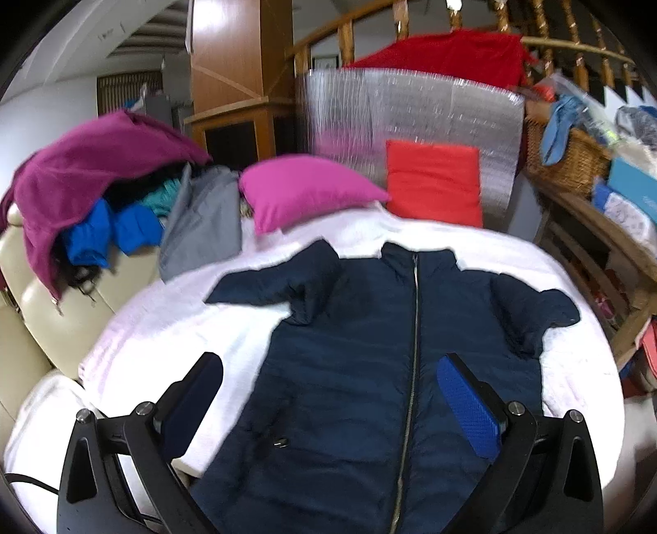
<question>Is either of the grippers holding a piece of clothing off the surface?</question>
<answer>No, neither is.</answer>
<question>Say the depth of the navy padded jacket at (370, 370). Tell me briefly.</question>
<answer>Approximately 13.7 inches.</answer>
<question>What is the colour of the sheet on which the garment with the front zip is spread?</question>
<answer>The sheet is white.</answer>
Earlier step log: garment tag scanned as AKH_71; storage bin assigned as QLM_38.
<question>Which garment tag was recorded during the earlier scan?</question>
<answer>AKH_71</answer>
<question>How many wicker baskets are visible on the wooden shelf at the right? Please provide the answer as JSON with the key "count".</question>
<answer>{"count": 1}</answer>
